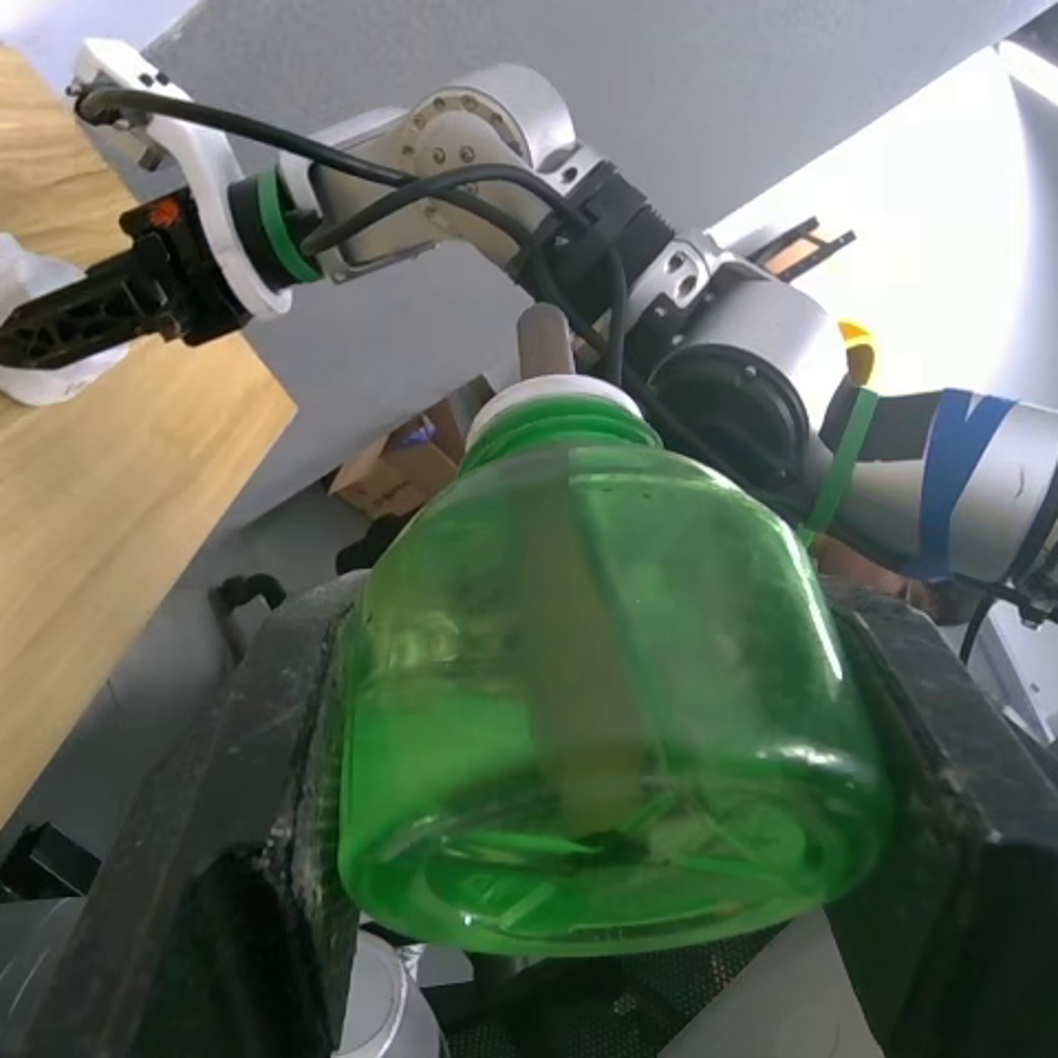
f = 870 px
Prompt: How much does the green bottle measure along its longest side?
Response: 5.8 cm

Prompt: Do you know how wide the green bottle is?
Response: 4.0 cm

